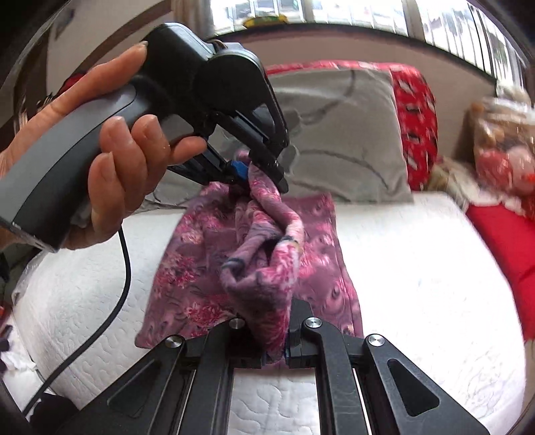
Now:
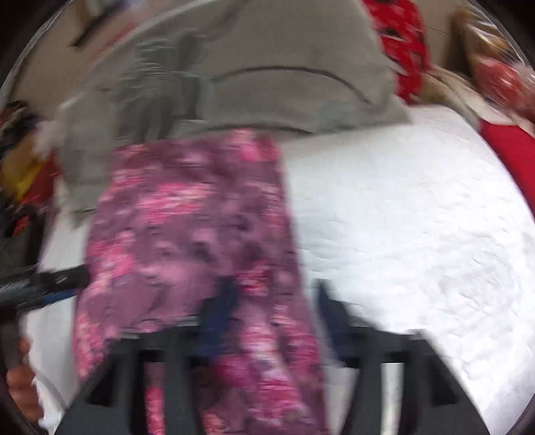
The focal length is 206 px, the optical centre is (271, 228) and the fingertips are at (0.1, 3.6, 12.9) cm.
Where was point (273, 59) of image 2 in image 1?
[340, 149]
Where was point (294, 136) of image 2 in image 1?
[340, 201]
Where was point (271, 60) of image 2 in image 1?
[338, 149]
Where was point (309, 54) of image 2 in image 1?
[360, 151]
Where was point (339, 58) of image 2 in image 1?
[376, 157]
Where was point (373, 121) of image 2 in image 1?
[388, 200]
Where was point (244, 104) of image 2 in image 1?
[317, 173]
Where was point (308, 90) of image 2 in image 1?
[354, 173]
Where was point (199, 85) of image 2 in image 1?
[293, 152]
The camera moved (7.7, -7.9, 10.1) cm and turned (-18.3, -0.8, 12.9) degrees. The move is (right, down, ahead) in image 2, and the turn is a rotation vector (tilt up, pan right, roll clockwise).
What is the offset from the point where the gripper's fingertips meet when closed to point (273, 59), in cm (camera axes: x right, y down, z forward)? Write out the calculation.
Match in image 1: (340, 149)
Lens distortion: too large to triangulate
Estimated depth ≈ 16.1 cm
Right of the camera ≈ 0.3 cm
Down from the camera ≈ -17.7 cm
From the fingertips = (right, down, depth) - fingertips = (0.3, -17.7, 16.1) - (0.1, 3.6, 12.9) = (0.2, -21.3, 3.2) cm
Would closing now pinch that exact spot? no
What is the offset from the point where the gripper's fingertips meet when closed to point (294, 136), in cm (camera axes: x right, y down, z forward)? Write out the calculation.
Match in image 1: (340, 201)
Lens distortion: small
Without the rotation = (340, 201) rotated by (18.3, 0.8, -12.9) degrees = (335, 111)
Disparity in x = 335 - 294 = 41 px
Pixels from centre = 335 - 271 = 64 px
Depth = (focal length · move right - pixels from centre · move ahead) / disparity = (206 · 7.7 - 64 · 10.1) / 41 = (1586.2 - 646.4) / 41 = 939.8 / 41 = 22.9 cm
Right of the camera ≈ 2.8 cm
Down from the camera ≈ -11.2 cm
From the fingertips = (right, down, depth) - fingertips = (2.8, -11.2, 22.9) - (0.1, 3.6, 12.9) = (2.7, -14.8, 10.0) cm
Would closing now pinch that exact spot? no
